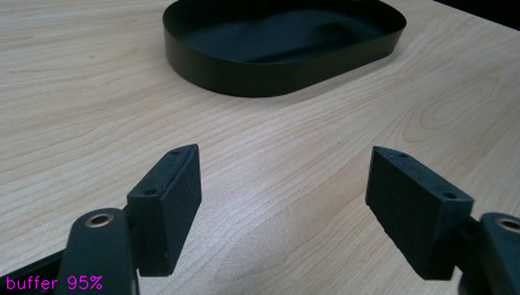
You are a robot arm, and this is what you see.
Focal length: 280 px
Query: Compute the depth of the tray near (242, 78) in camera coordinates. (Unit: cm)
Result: 21.8 cm
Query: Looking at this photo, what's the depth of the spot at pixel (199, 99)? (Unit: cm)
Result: 22.1 cm
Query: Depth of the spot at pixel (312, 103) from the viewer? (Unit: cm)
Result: 23.6 cm
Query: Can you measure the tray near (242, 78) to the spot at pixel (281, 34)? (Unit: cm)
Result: 13.8 cm
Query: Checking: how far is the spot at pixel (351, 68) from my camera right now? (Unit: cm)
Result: 28.3 cm
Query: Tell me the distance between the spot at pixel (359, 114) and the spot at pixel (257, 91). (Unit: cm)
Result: 8.7 cm
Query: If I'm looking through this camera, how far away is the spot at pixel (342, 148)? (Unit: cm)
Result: 20.2 cm
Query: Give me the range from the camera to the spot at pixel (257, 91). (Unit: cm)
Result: 22.7 cm
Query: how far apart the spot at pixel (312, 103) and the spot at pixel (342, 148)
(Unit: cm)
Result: 5.4 cm
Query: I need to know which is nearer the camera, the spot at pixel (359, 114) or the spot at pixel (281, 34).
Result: the spot at pixel (359, 114)
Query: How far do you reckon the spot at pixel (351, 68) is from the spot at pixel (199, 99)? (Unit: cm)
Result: 16.0 cm
